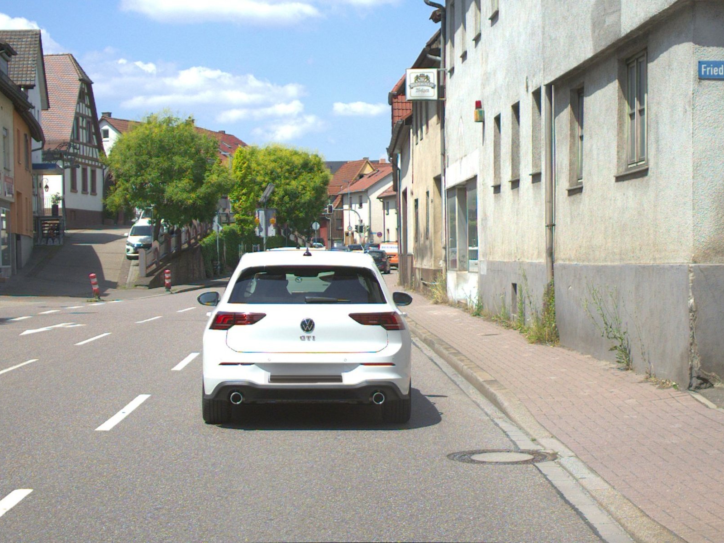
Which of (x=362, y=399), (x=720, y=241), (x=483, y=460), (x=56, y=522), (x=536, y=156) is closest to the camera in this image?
(x=56, y=522)

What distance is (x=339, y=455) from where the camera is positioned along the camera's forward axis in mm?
11274

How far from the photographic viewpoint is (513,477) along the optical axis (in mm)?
10261

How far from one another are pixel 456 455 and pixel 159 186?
56.2 meters

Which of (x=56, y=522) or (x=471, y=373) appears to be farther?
(x=471, y=373)

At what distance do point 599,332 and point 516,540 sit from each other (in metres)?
9.82

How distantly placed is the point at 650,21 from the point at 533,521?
23.9ft

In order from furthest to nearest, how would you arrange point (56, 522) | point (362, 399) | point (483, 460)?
point (362, 399) → point (483, 460) → point (56, 522)

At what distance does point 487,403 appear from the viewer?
15099 mm

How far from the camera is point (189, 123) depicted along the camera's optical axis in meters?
66.9

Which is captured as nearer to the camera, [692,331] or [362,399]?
[362,399]

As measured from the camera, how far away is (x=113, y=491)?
9.54 m

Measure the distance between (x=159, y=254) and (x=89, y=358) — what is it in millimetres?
42323

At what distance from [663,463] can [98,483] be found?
3.75 m

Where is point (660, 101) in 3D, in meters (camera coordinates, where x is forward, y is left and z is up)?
(15.09, -2.91, 1.65)

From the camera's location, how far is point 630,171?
1626 cm

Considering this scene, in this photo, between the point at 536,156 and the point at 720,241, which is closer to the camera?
the point at 720,241

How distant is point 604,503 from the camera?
9.14 m

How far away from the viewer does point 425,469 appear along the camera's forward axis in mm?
10589

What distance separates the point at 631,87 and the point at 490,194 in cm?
1277

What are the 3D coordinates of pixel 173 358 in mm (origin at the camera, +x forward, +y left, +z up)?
(20415, 2488, -1131)

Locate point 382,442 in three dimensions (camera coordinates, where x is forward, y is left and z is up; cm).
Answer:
(1186, -15, -130)

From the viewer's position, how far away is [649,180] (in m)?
15.2
